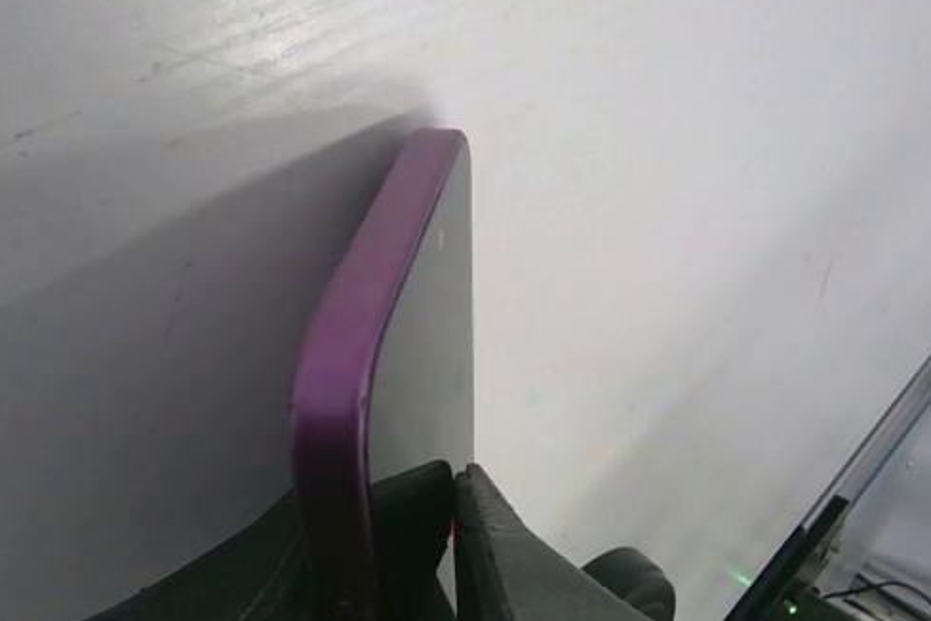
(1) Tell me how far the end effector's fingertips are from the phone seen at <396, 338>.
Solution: About 6.3 centimetres
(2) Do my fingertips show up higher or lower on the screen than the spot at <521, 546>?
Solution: Higher
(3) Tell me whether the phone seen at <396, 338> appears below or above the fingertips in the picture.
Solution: Above
